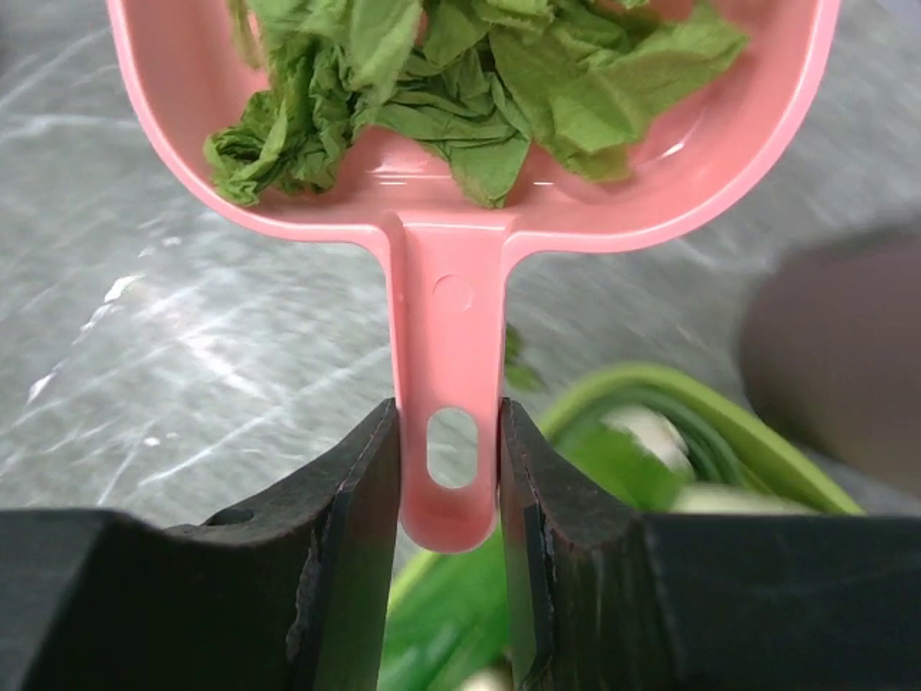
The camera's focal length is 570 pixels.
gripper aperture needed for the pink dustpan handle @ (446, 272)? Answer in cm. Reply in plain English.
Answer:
To fit around the pink dustpan handle @ (446, 272), the fingers should spread 2.5 cm.
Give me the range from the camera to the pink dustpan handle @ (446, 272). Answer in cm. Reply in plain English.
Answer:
The range from the camera to the pink dustpan handle @ (446, 272) is 12.8 cm.
